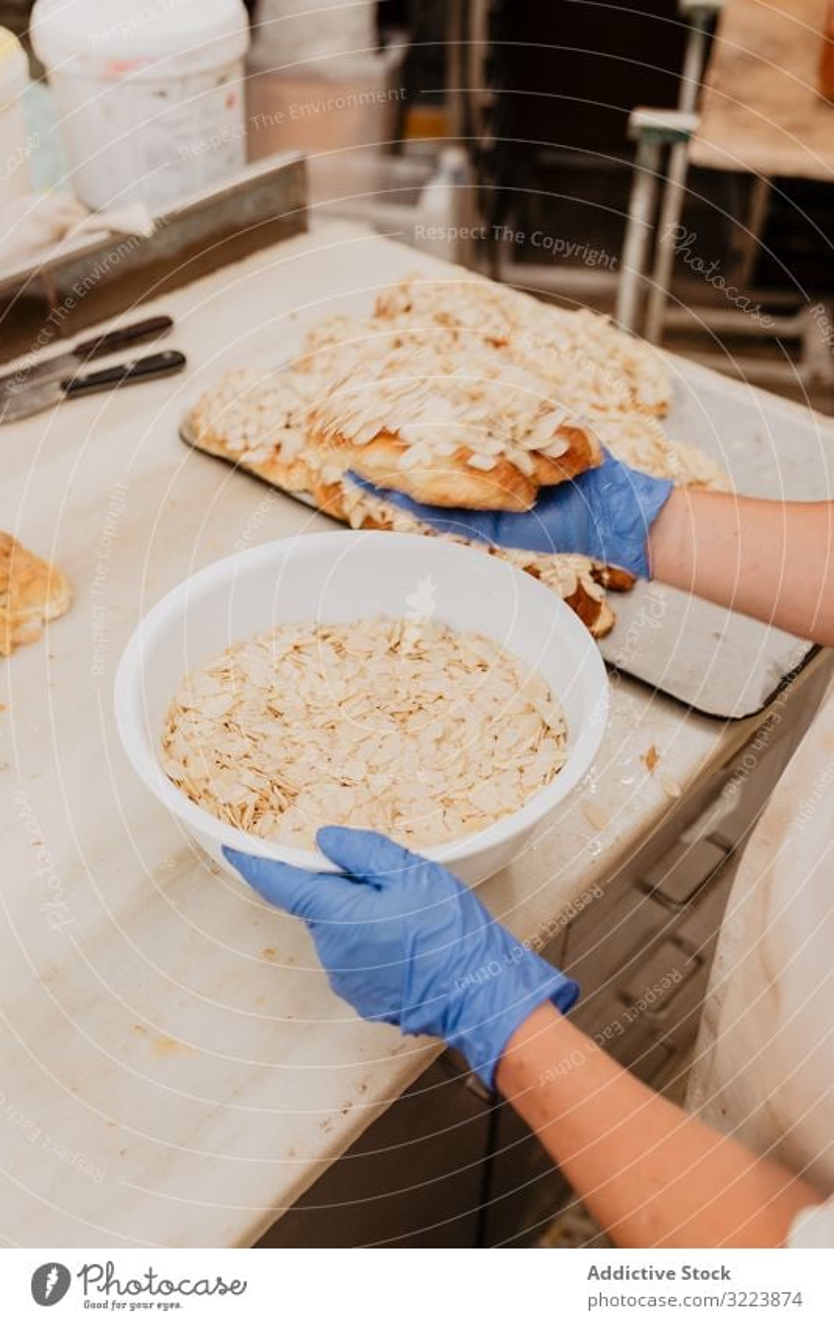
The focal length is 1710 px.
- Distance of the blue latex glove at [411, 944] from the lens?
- 90 centimetres.
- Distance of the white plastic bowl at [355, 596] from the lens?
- 107 centimetres.
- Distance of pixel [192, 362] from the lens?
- 141 centimetres.
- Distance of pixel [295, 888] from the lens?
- 90 centimetres.
